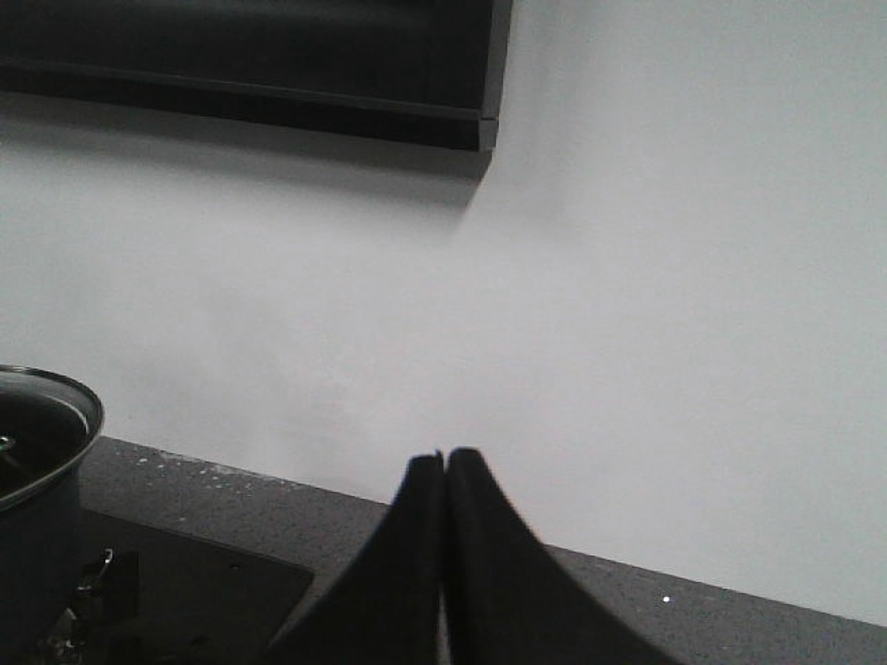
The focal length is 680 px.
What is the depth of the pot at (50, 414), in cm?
38.5
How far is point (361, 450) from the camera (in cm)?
55.9
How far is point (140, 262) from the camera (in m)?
0.56
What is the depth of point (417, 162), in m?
0.48
